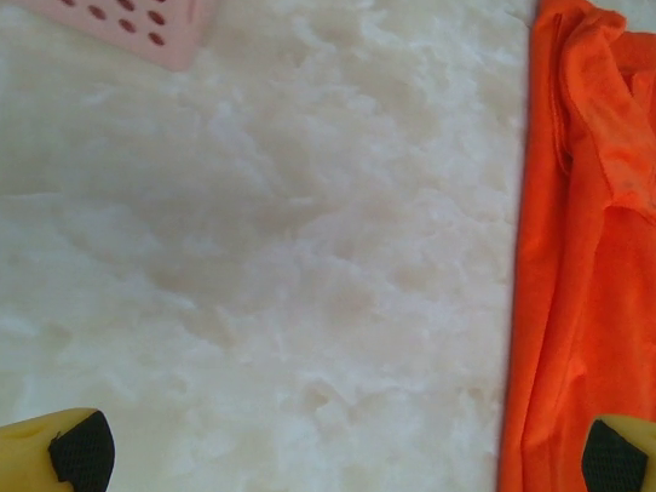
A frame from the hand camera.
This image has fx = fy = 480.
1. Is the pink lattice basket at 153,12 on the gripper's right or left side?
left
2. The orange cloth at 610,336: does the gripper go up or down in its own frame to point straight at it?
down
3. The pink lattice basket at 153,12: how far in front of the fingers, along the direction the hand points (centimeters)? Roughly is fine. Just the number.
18
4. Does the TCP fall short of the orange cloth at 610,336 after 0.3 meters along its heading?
No
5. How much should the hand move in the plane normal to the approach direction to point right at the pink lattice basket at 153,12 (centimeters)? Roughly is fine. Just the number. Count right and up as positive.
-9, 8
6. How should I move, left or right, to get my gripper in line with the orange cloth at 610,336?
right
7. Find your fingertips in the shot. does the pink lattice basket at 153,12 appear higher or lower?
Higher
